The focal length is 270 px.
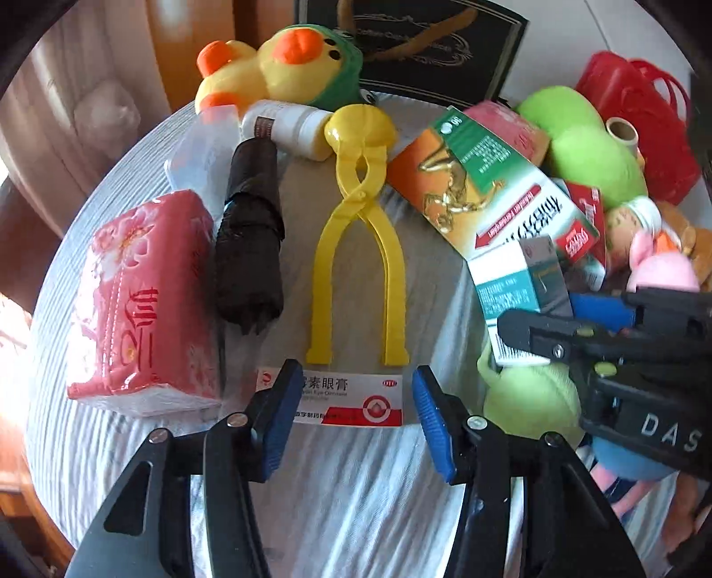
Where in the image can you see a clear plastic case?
(205, 151)

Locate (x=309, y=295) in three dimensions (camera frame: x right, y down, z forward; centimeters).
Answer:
(-2.8, -0.2, 17.1)

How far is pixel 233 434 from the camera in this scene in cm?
7.4

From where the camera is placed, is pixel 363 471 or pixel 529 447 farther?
pixel 363 471

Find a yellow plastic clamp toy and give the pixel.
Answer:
(361, 197)

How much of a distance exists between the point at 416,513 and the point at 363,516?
0.104 ft

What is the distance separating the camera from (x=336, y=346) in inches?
6.21

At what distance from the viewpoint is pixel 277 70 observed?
0.632 feet

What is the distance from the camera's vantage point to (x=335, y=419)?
140 millimetres

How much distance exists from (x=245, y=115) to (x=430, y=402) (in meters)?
0.272

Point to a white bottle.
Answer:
[289, 129]

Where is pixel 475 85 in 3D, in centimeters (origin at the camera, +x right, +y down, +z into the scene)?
(16.7, -29.4, 26.2)

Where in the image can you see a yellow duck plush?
(285, 67)

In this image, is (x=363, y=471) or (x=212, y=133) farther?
(x=212, y=133)

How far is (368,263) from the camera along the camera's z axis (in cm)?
18.3

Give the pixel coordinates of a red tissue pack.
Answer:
(143, 303)

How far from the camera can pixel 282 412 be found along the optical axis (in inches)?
3.68

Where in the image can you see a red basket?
(641, 125)

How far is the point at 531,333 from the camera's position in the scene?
0.357 feet

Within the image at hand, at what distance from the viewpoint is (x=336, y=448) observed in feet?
0.440

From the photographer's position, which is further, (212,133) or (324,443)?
(212,133)

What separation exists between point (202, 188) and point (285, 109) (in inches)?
4.13

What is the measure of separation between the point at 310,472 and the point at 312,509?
2.4 cm
